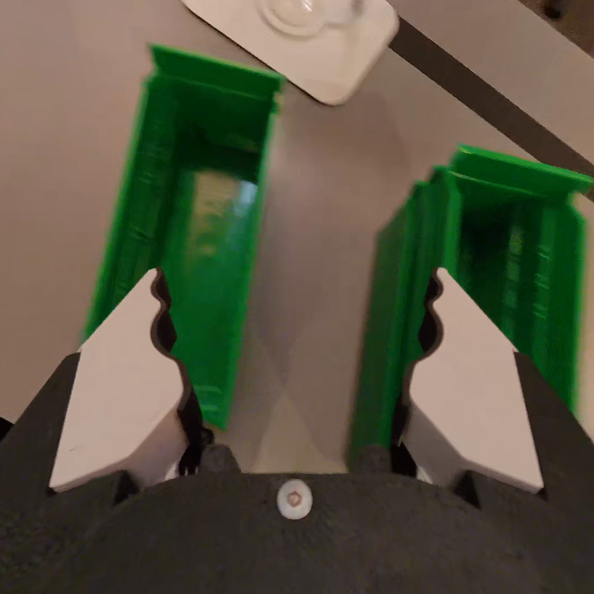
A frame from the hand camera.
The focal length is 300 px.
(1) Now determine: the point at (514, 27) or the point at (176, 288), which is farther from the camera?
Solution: the point at (514, 27)
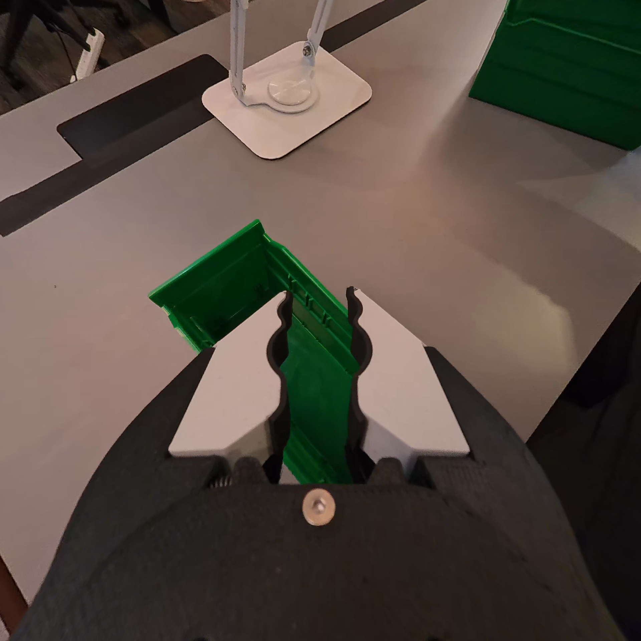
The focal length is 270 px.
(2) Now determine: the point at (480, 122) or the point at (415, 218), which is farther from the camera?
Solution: the point at (480, 122)
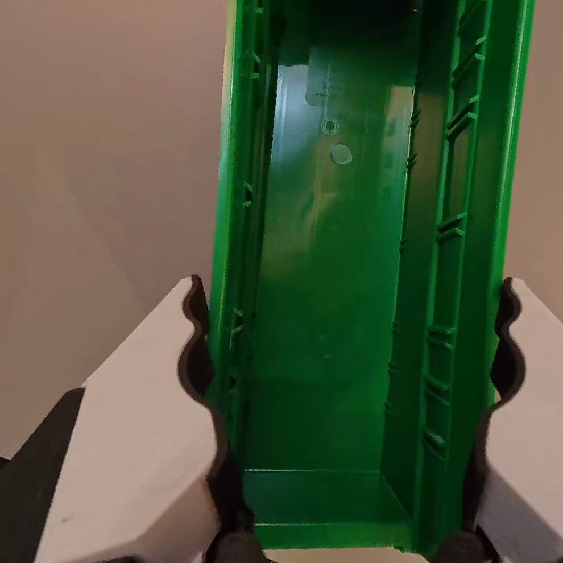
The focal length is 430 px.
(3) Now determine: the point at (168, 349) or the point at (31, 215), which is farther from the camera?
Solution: the point at (31, 215)
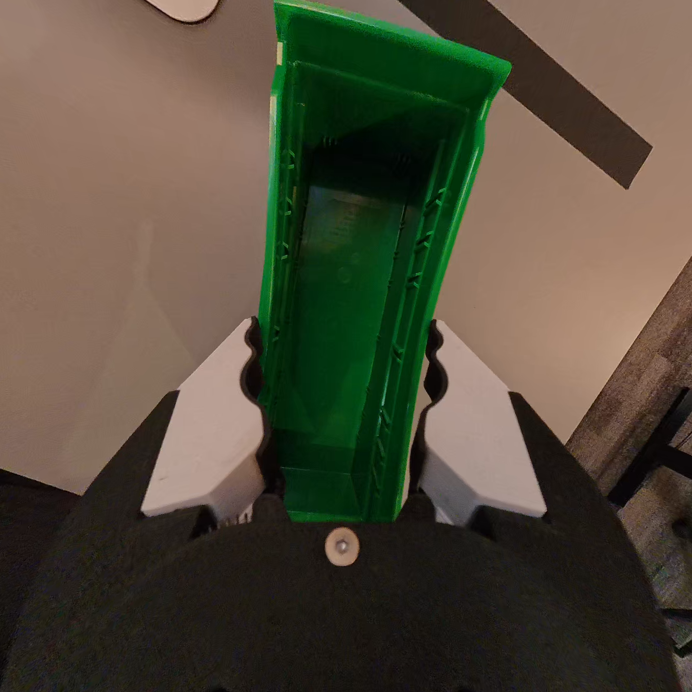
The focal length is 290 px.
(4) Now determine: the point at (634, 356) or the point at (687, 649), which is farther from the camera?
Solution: the point at (687, 649)
